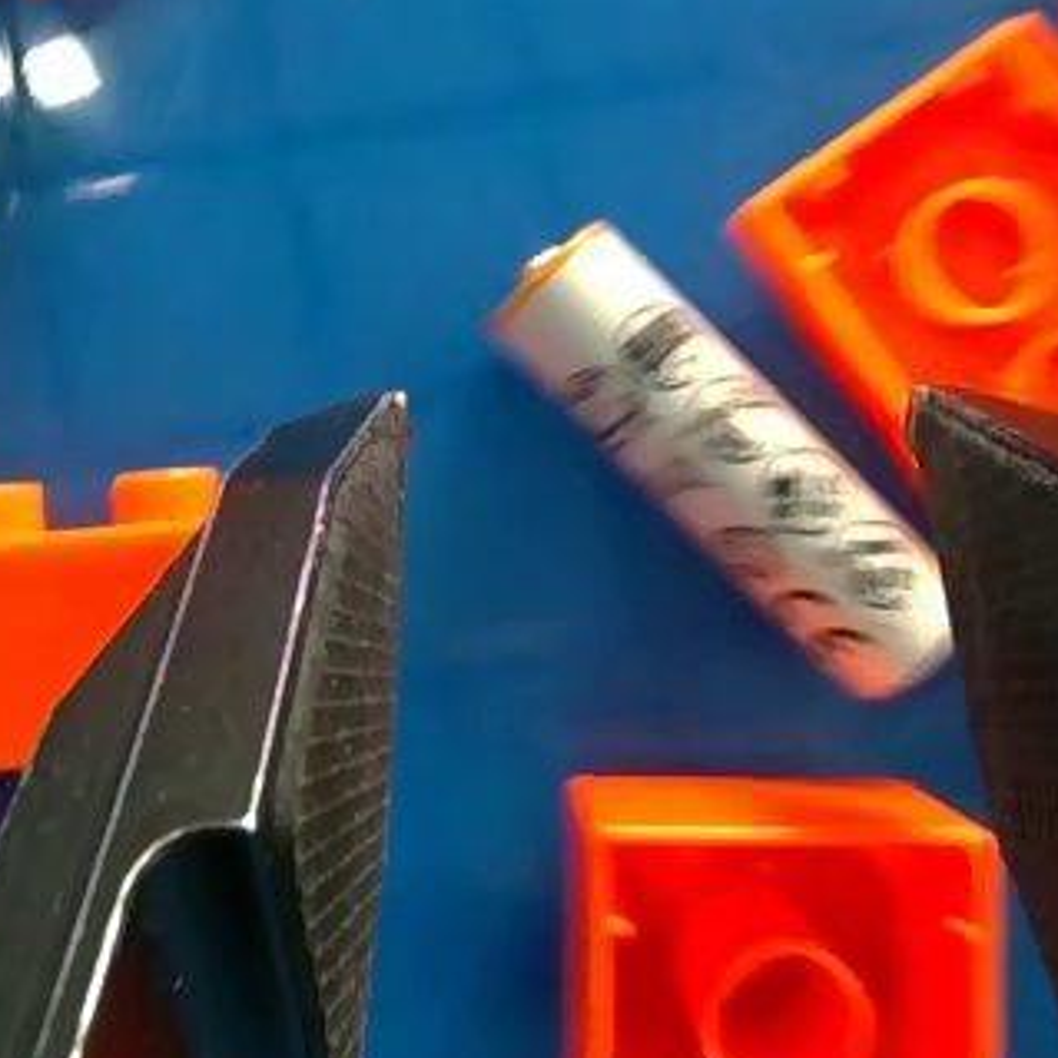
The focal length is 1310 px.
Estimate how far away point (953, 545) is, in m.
0.10
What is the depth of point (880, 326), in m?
0.12
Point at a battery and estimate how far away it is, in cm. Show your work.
Pixel: (724, 462)
Edge pixels: (678, 520), (793, 405)
Size in pixels = √((793 − 678)² + (520 − 405)²) = 163 px
Real size ≈ 1.5 cm
Depth = focal length × real size / size in pixels = 1310 × 1.5 / 163 = 12.1 cm
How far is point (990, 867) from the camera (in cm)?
10.1
